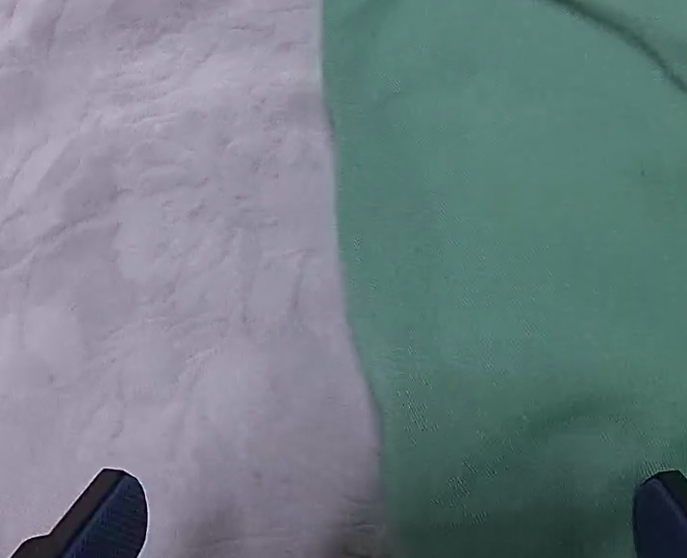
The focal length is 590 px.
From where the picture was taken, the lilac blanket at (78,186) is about 7.1in away.
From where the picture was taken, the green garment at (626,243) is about 5.7in away.
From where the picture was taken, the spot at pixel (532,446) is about 5.1in away.
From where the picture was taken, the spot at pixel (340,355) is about 6.5in away.
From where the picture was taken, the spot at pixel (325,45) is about 7.5in away.
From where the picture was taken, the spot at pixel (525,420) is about 5.2in away.
